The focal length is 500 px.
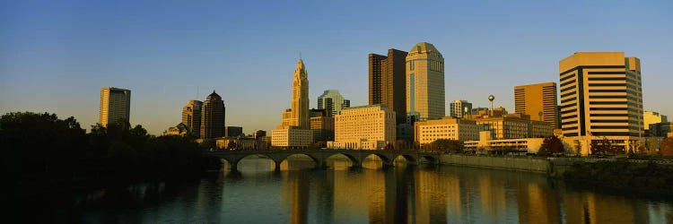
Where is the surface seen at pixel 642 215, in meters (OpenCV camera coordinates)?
(31.84, 10.80, 51.62)

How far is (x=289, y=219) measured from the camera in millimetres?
51781

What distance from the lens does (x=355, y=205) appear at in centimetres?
6169

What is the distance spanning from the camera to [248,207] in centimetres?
6012

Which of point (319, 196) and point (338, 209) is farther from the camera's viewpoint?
point (319, 196)

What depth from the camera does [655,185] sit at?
70.8 meters

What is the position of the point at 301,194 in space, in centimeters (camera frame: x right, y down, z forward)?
(-510, 1225, 7312)

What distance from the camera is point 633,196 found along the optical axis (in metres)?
65.6

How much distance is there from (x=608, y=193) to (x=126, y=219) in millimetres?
62061

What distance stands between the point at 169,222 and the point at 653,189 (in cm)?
6493

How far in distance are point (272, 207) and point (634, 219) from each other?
39.1 m

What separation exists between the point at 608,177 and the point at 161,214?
6778cm

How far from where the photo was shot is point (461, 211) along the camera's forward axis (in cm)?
5662

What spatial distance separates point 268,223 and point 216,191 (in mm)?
29446

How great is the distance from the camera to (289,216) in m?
53.5

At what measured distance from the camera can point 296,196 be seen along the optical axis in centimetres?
7094

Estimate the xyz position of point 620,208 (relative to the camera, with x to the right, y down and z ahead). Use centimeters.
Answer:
(3241, 1101, 5653)

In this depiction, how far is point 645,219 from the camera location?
49.7 meters

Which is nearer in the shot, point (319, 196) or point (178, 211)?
point (178, 211)

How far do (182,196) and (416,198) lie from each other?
3247cm

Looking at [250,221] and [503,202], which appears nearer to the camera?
[250,221]
